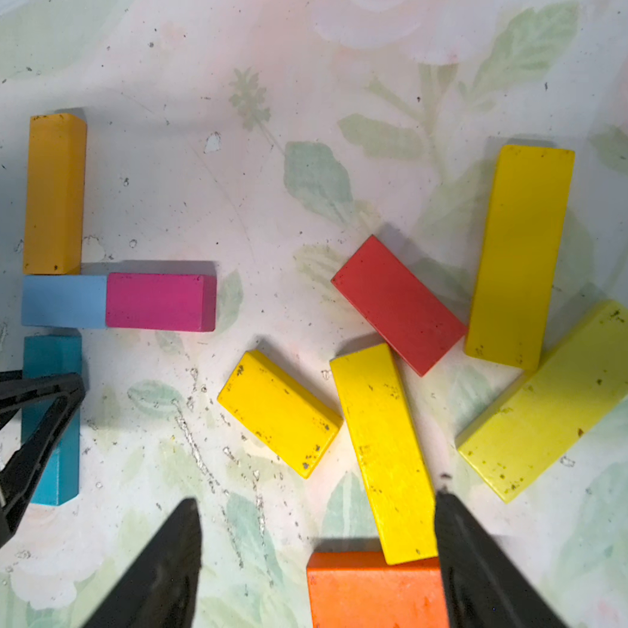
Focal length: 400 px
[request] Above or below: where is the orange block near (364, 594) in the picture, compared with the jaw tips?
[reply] below
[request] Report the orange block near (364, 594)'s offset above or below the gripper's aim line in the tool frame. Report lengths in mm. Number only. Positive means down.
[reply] 118
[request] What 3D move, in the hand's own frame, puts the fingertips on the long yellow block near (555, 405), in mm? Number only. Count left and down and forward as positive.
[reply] -105, 32, 68
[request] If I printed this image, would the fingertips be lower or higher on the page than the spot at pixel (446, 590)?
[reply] higher
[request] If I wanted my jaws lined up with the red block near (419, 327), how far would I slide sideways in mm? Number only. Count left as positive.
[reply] -52
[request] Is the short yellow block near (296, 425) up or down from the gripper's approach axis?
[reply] down
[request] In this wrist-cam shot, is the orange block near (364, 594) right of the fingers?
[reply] yes
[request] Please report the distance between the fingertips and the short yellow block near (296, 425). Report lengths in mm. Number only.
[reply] 104
